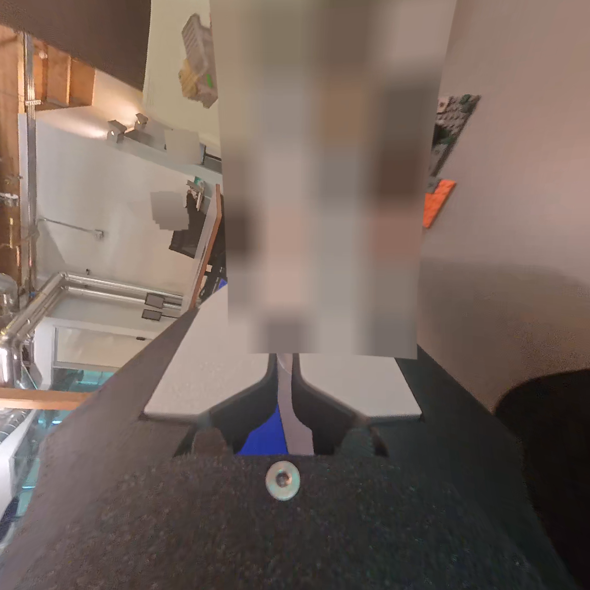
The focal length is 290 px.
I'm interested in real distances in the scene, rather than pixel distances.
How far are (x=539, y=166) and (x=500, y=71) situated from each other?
118mm

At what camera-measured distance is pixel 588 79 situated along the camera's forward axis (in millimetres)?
198

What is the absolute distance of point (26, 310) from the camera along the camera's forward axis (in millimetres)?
3764

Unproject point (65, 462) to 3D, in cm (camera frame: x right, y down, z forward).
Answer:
(-4.4, 3.2, 5.4)

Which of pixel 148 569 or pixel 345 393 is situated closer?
pixel 148 569

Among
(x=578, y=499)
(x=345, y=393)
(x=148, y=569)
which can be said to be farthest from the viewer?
(x=578, y=499)

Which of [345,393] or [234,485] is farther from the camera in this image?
[345,393]

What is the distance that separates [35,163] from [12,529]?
573.9cm

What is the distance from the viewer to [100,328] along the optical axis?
476.3 cm

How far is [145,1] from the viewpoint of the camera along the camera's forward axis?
0.374m

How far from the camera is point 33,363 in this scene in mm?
4880

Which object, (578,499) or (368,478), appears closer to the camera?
(368,478)

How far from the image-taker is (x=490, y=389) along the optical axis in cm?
21.7

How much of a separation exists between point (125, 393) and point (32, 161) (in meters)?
5.313

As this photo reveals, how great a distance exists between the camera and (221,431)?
0.067 m

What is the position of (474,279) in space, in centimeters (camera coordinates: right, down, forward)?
(15.0, -1.4, 24.4)

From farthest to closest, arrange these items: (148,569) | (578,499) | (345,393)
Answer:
(578,499), (345,393), (148,569)

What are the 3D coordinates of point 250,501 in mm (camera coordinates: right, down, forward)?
(-7, 33, 48)

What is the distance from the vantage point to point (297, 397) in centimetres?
7.5

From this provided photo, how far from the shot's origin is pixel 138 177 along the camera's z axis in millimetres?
4134

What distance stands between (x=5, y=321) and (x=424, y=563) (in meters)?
5.379

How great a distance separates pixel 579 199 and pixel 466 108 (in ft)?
0.493

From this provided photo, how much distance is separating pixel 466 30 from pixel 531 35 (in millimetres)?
97
